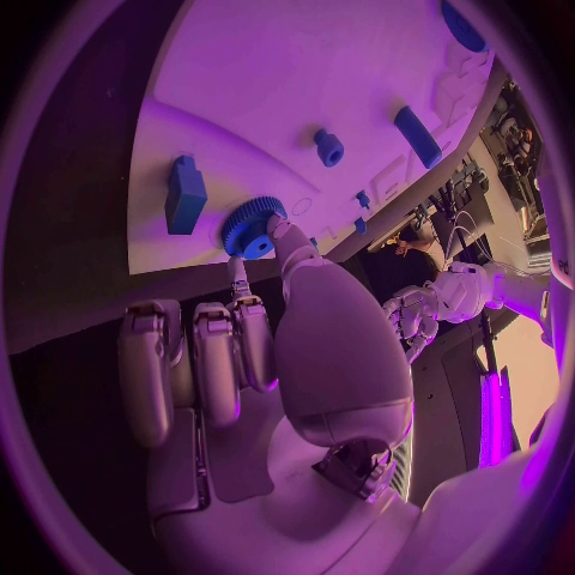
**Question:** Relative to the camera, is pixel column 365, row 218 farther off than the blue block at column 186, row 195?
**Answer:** yes

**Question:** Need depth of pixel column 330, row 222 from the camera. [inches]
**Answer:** 9.1 inches

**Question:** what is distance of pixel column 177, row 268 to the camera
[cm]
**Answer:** 13.7 centimeters

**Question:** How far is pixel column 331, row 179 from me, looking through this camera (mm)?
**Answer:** 129 millimeters

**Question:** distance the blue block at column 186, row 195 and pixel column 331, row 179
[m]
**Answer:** 0.122 meters

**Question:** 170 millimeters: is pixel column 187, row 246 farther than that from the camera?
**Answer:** no

